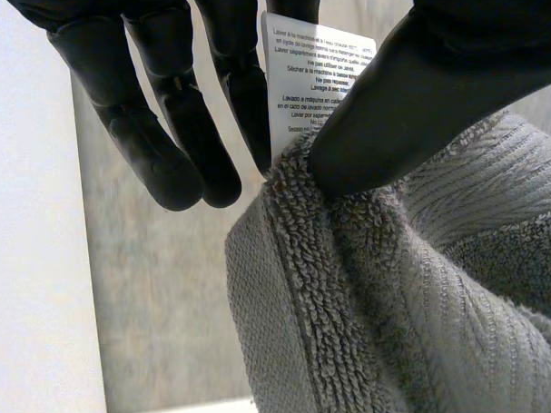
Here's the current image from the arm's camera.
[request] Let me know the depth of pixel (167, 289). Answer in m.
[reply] 0.663
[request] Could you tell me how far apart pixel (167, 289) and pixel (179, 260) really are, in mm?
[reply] 57
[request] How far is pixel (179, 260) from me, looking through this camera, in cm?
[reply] 66.5
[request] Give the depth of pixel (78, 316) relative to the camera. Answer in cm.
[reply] 58.4
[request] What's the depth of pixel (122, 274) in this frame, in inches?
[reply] 26.0
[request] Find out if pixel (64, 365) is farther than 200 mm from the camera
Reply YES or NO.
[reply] YES
